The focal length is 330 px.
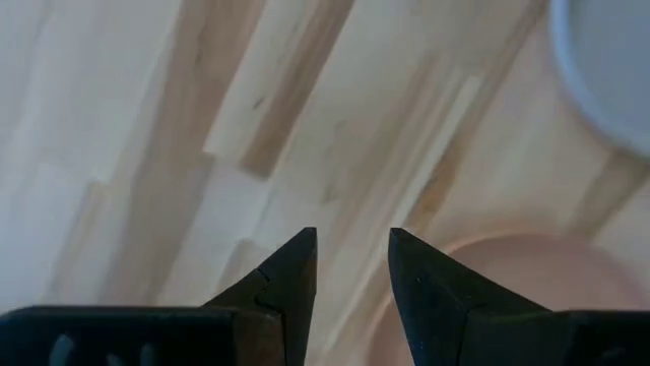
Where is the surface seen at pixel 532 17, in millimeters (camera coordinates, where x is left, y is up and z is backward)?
(-119, 97, -188)

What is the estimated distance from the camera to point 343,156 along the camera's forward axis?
0.664 feet

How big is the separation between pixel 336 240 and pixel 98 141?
0.525 feet

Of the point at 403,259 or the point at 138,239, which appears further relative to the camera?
the point at 138,239

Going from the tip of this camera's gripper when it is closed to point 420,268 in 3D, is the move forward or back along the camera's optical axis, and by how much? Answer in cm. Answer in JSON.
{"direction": "back", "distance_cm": 3.2}

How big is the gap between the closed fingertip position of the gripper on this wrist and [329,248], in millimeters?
106

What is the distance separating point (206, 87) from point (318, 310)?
159mm

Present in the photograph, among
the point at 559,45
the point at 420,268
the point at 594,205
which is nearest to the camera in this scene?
the point at 420,268

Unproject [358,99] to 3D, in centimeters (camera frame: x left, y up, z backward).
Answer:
(-1.8, 5.2, -19.6)

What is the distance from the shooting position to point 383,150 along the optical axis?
0.20m

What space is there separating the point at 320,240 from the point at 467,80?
0.435 ft

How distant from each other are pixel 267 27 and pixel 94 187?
0.479 feet

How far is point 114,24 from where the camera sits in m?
0.19

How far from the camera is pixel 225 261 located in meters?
0.22

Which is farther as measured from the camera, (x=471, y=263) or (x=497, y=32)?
(x=471, y=263)

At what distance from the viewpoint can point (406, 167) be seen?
20.4 cm

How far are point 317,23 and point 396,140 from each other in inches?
3.24

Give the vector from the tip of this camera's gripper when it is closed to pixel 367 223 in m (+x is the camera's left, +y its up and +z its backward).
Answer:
(-0.015, -0.005, -0.101)

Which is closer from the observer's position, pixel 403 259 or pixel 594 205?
pixel 403 259

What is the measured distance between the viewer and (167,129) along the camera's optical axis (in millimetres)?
199

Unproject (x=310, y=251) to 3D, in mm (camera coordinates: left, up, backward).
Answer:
(4, -17, -87)

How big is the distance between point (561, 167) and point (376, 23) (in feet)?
0.47

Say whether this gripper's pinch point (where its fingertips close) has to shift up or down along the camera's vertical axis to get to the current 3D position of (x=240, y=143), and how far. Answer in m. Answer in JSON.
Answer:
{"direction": "up", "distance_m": 0.045}

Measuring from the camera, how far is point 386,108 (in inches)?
7.77

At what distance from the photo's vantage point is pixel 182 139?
200mm

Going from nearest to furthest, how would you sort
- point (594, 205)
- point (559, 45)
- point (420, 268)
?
point (420, 268), point (559, 45), point (594, 205)

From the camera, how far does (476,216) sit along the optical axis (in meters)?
0.21
